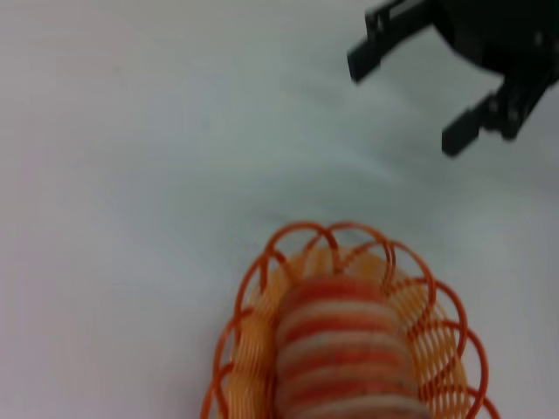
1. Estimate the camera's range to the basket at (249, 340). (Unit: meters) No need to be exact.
about 0.24 m
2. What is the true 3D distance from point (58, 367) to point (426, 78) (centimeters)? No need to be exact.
about 31 cm
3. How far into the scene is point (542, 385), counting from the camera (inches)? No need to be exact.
about 11 in
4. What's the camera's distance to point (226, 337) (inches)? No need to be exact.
about 10 in
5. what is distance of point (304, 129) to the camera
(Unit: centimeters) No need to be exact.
about 36 cm
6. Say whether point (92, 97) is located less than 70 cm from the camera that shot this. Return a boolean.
true
